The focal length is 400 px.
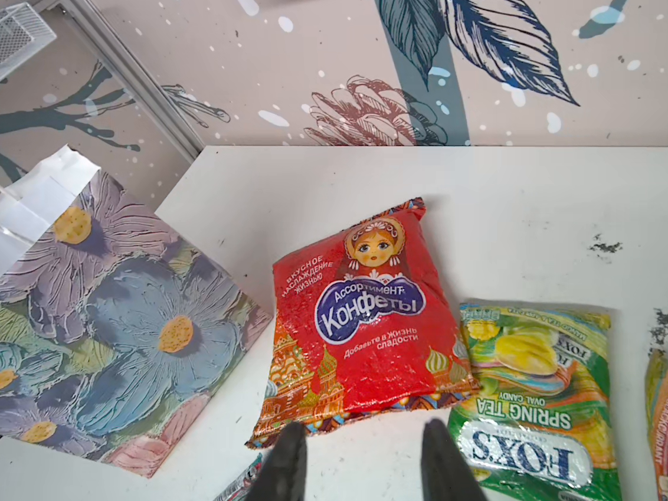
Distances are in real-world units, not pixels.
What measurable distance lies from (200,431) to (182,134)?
24.43 inches

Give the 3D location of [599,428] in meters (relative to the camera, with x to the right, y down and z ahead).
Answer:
(0.205, 0.126, 0.303)

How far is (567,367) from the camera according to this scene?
0.330m

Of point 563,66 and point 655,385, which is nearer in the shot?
point 655,385

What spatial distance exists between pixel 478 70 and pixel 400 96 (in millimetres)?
122

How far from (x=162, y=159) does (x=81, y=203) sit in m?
0.593

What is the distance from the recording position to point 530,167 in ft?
1.607

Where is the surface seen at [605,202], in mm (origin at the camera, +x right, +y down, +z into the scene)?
(304, -51, 421)

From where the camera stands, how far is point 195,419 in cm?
50.1

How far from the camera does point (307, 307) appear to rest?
44.9cm

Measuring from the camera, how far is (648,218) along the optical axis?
0.392 m

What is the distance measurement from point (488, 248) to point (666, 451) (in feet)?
0.760

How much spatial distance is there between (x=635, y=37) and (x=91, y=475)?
30.40 inches

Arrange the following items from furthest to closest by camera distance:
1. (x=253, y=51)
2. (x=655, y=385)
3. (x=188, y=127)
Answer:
(x=188, y=127) → (x=253, y=51) → (x=655, y=385)

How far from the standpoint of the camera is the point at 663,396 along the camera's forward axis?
0.287 metres

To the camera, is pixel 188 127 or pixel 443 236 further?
pixel 188 127

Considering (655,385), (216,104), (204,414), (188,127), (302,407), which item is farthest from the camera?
(188,127)

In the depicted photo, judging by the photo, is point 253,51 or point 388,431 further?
point 253,51

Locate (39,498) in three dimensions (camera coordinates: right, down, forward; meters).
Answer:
(-0.358, 0.280, 0.543)

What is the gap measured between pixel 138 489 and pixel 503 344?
428mm

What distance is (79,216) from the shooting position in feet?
1.139

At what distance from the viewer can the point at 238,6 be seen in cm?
57.6

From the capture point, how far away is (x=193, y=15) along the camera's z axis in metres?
0.625
